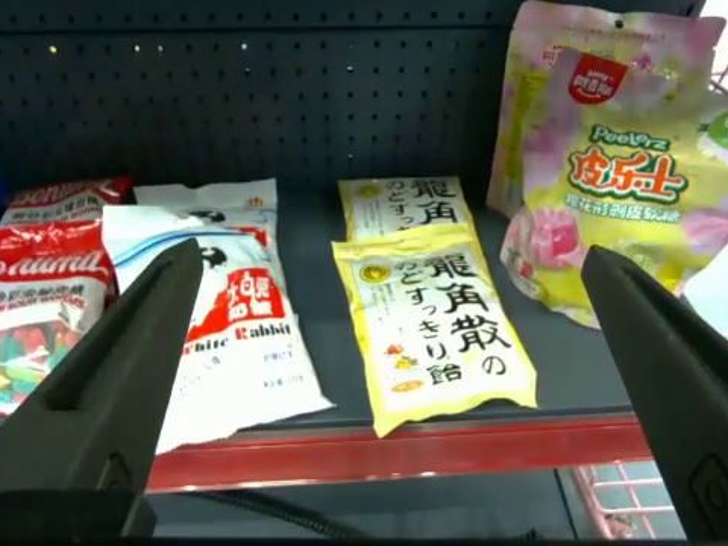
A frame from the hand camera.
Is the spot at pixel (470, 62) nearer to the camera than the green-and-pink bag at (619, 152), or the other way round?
The green-and-pink bag at (619, 152).
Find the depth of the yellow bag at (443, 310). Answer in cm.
Around 37.3 cm.
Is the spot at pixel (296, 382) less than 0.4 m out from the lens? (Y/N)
Y.
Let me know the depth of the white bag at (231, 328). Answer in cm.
Around 33.0 cm.
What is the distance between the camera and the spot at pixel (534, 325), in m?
Around 0.397 m.
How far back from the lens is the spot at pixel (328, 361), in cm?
Around 36.4 cm.
